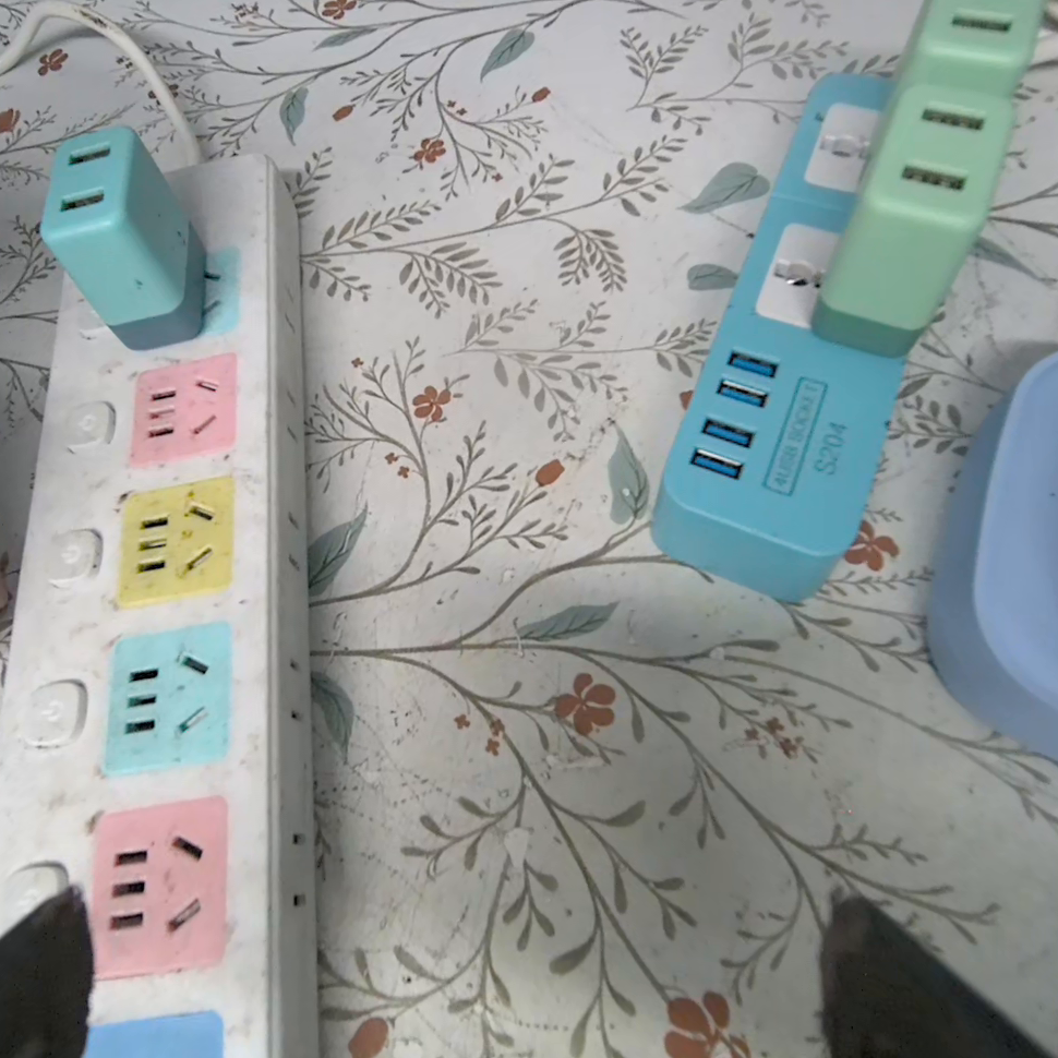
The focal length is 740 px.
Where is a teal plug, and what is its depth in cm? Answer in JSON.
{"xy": [922, 214], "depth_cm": 15.9}
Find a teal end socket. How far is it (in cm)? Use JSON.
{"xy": [115, 227], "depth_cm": 19.8}
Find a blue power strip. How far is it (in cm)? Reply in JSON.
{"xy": [783, 432], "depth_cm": 19.3}
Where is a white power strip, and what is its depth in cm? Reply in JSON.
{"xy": [151, 782], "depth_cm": 18.2}
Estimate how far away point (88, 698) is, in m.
0.194
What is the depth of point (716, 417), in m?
0.198
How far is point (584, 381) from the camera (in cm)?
24.4
